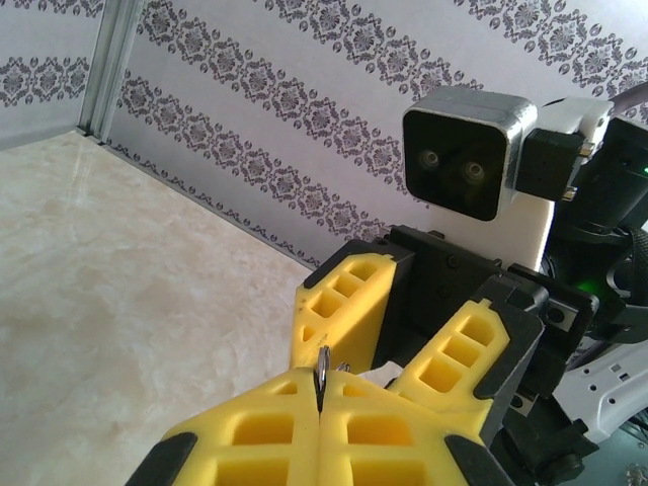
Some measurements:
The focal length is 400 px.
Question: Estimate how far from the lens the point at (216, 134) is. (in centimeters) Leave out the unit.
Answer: 69.6

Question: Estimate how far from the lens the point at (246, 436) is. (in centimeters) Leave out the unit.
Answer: 7.3

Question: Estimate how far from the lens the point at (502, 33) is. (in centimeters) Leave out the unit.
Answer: 55.3

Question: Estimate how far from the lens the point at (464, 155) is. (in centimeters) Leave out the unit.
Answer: 14.2

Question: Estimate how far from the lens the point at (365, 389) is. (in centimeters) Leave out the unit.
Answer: 8.1

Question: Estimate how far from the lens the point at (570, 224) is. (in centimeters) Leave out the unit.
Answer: 20.4

